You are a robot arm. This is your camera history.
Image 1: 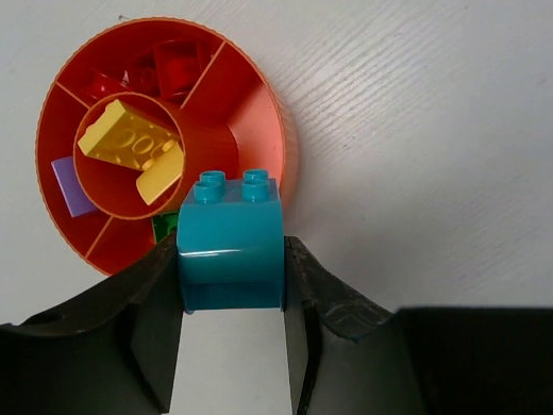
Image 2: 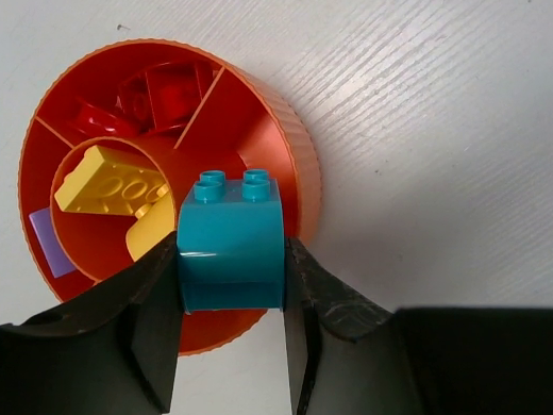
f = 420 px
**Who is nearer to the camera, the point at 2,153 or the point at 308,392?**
the point at 308,392

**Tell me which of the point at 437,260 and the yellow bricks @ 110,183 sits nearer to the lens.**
the yellow bricks @ 110,183

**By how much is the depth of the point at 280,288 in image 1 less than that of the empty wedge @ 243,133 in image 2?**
85 millimetres

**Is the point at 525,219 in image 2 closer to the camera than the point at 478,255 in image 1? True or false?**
true

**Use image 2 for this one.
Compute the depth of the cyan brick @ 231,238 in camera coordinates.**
133 millimetres

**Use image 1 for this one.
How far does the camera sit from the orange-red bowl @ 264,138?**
281 millimetres

